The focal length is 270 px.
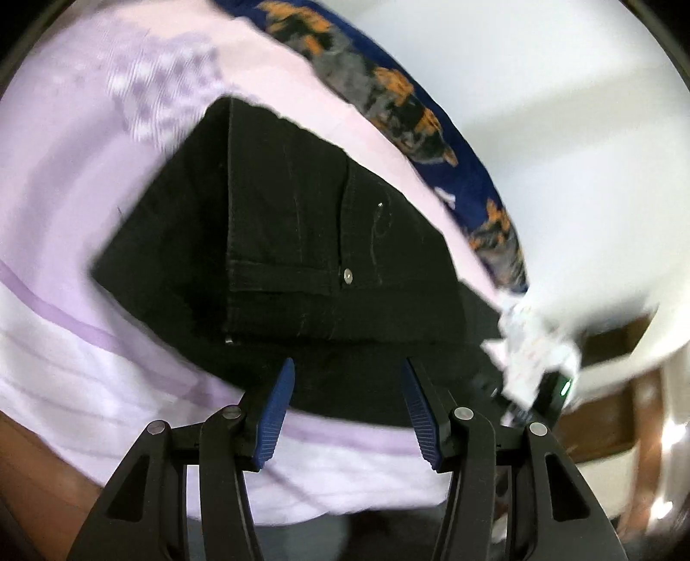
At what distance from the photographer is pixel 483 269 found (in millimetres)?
710

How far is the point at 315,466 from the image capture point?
166 mm

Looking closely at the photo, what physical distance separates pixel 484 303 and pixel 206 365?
0.61m

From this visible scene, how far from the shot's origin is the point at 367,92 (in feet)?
1.11

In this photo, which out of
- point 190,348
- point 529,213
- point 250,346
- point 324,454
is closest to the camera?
point 190,348

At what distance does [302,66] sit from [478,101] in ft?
1.26

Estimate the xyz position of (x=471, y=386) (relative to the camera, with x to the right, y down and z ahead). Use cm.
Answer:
(17.9, 13.5, 33.0)

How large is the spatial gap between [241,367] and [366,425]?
13.5 cm

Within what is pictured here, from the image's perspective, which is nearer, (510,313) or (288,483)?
(288,483)

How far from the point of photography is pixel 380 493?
0.683 ft

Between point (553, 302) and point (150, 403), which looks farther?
point (553, 302)

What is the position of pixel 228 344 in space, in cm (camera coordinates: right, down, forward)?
(-6.7, 3.1, 14.1)

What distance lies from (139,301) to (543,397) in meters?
0.45

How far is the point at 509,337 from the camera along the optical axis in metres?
0.95

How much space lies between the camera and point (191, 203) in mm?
137

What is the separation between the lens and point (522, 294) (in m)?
0.78

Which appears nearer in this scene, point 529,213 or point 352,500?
point 352,500

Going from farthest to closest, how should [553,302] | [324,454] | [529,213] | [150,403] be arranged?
[553,302], [529,213], [324,454], [150,403]

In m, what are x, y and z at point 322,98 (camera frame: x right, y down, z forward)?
(-0.033, -0.272, 0.303)

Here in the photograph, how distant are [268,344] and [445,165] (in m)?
0.46

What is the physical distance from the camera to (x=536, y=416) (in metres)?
0.26

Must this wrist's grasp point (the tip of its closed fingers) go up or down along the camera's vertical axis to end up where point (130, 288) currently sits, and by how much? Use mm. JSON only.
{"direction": "up", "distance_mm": 36}

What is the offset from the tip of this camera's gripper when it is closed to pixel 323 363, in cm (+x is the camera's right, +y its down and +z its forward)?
(-1.6, 1.9, 6.4)

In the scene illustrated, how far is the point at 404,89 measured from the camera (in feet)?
1.11

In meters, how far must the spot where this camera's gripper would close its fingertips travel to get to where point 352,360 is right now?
0.09

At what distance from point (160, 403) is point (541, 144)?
0.79 m

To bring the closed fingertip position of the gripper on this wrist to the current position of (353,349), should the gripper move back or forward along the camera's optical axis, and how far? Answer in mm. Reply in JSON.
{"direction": "forward", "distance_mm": 92}
